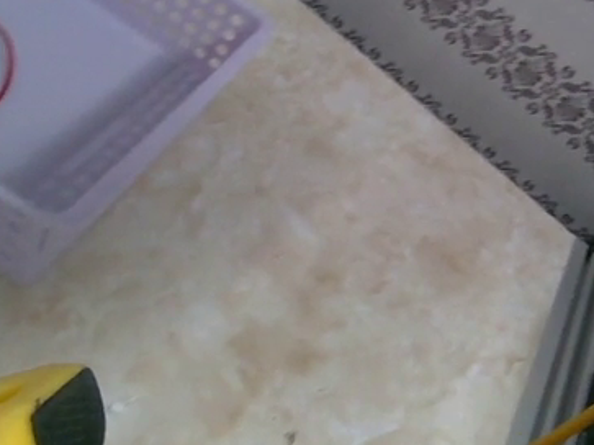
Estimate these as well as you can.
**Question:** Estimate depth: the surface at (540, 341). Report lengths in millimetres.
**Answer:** 536

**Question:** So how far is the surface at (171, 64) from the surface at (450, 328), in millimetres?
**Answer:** 306

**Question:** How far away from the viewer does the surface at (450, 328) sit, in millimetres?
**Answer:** 499

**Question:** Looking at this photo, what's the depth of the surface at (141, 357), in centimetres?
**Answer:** 38.4

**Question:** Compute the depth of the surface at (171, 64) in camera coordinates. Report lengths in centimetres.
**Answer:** 52.4

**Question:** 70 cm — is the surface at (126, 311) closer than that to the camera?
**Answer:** yes

